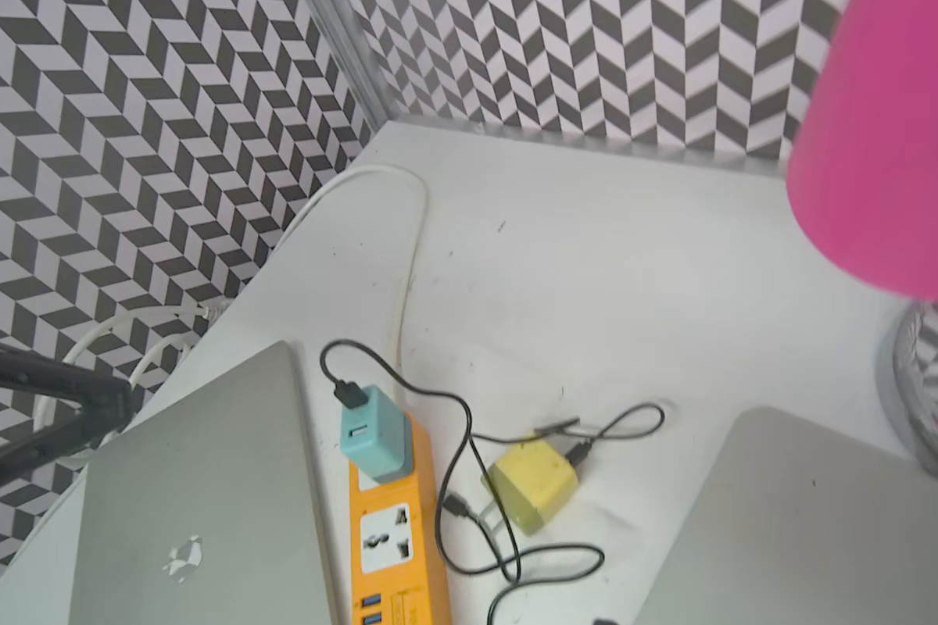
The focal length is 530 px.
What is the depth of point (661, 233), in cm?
39.7
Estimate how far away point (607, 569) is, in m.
0.282
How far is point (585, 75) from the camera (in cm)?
42.3
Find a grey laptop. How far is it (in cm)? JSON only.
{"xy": [204, 621], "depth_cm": 34.7}
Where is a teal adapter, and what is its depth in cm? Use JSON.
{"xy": [376, 426], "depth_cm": 31.1}
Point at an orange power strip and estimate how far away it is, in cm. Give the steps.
Location: (402, 608)
Endpoints: (351, 566), (440, 555)
Apparent size = sqrt((440 - 351)**2 + (566 - 555)**2) = 90 px
Real size ~ 5.2 cm
Distance from the camera = focal length * real size / apparent size = 530 * 5.2 / 90 = 30.6 cm
